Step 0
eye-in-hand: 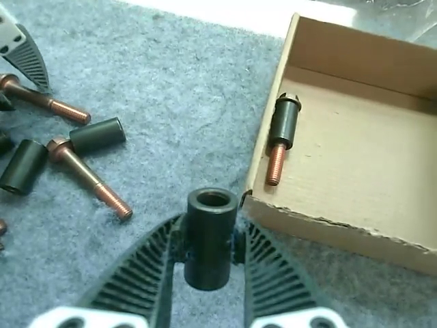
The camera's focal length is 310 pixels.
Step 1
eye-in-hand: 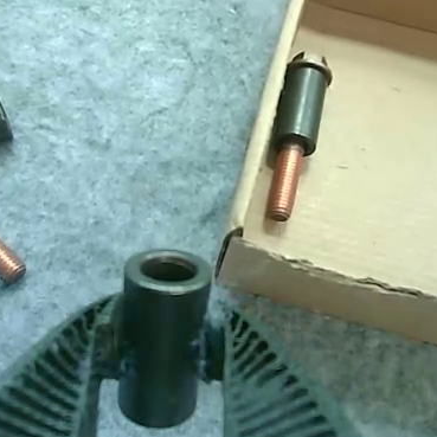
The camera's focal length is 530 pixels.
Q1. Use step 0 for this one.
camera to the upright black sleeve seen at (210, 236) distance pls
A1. Around 11.4 cm.

